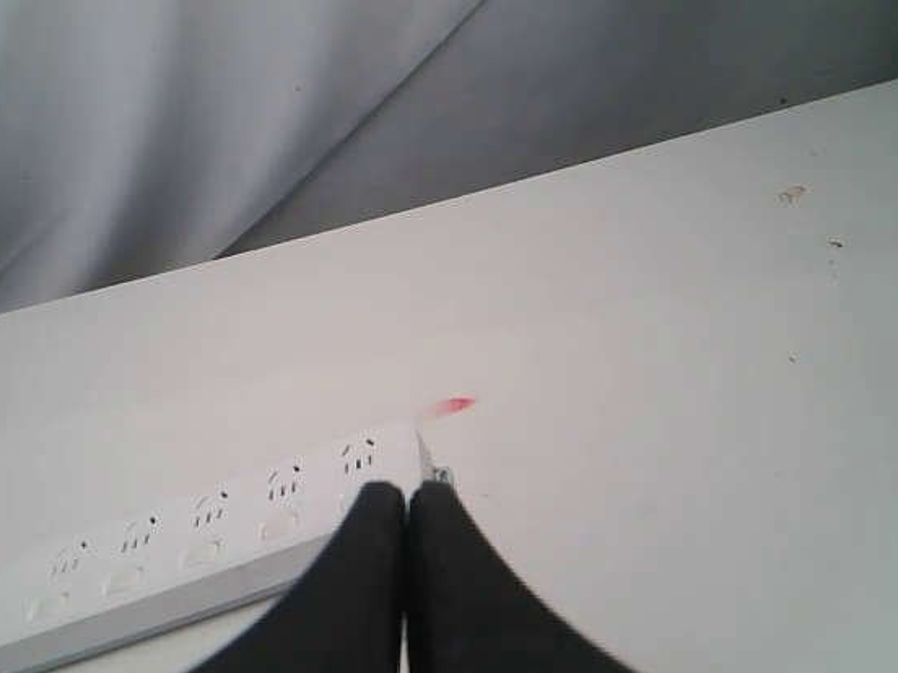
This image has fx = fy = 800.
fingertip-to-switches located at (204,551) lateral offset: 92 millimetres to the left.
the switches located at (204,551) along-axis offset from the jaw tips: 233 millimetres.
